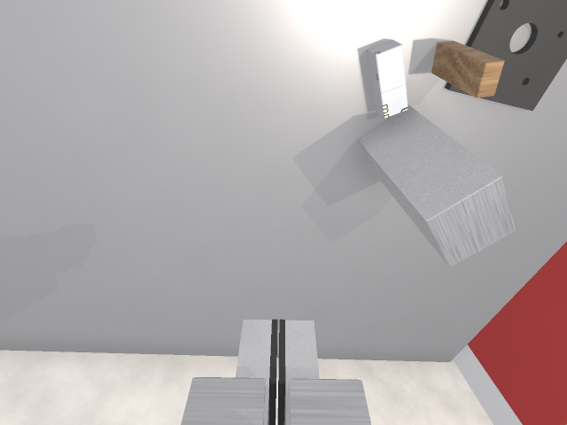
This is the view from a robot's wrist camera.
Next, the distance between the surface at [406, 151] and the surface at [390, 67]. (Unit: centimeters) Approximately 8.0 centimetres.
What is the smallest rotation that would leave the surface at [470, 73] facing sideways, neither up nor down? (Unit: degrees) Approximately 0 deg.
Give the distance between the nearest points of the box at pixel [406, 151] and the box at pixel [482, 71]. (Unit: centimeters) Approximately 3.7 centimetres.
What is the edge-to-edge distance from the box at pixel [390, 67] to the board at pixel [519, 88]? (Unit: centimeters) Approximately 5.2 centimetres.
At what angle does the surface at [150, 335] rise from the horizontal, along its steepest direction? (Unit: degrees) Approximately 0 deg.
